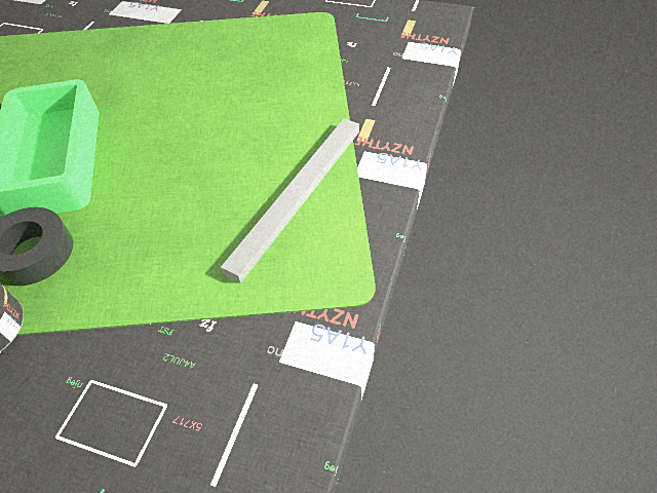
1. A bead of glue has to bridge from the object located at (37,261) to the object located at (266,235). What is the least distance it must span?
12.2 cm
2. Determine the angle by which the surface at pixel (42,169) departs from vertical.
90°
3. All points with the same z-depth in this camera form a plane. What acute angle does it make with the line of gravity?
53°
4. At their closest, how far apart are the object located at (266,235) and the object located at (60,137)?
14.2 cm
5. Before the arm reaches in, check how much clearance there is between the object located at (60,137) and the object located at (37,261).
0.8 cm
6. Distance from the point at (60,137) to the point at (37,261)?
15.2 cm
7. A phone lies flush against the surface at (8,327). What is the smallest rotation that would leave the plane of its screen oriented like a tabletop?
90°
